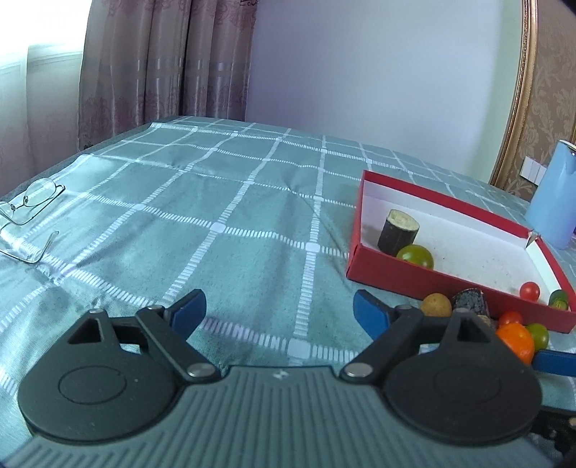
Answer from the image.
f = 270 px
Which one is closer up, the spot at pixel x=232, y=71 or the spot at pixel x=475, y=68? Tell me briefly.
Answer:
Closer: the spot at pixel x=475, y=68
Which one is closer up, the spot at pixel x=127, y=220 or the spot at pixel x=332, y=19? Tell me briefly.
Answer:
Closer: the spot at pixel x=127, y=220
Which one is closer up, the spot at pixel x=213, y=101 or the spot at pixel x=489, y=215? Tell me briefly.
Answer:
Closer: the spot at pixel x=489, y=215
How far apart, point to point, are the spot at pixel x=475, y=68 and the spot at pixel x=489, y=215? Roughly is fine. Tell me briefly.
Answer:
They're about 36 in apart.
